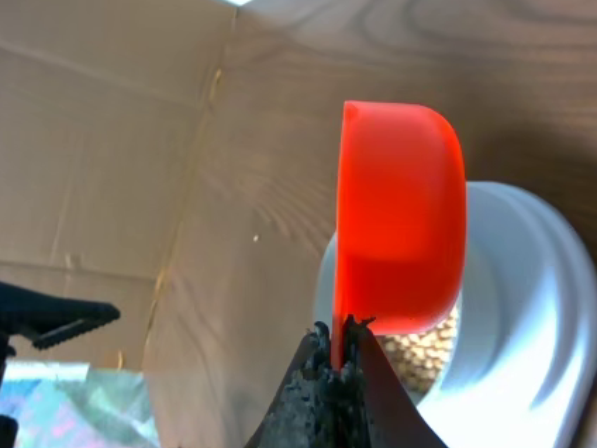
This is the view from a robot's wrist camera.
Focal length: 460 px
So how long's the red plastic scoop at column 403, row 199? 6.3 cm, roughly.
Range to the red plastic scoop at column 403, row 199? Its depth is about 11.5 cm.
